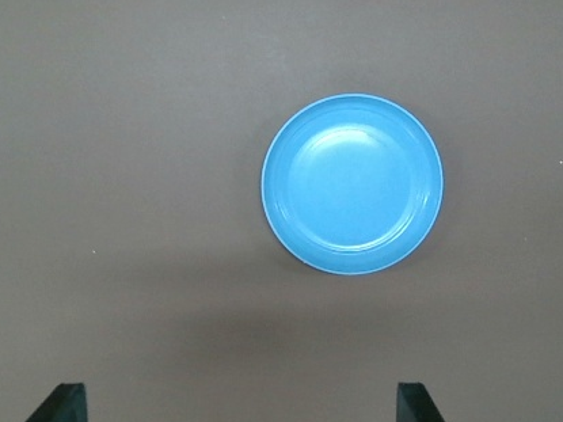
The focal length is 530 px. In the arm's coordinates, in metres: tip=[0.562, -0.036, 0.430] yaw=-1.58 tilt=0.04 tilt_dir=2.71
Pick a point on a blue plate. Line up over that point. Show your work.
Blue plate: pixel (352, 183)
Where the gripper would land: (274, 204)
Gap right in the image ≈ 0.086 m
Gap up in the image ≈ 0.020 m
Image right, in the arm's axes = (cos(yaw), sin(yaw)) = (cos(-1.58), sin(-1.58)) = (-0.009, -1.000)
Image up, in the arm's axes = (-sin(yaw), cos(yaw)) = (1.000, -0.009)
Move = gap right · image right + gap up · image up = 0.086 · (-0.009, -1.000) + 0.020 · (1.000, -0.009) = (0.019, -0.086) m
New position = tip + move = (0.562, -0.036) + (0.019, -0.086) = (0.581, -0.122) m
Length of the move = √(0.019² + (-0.086)²) = 0.088 m
Lined up to begin with (within 0.02 m)? 0.088 ≥ 0.02, so no
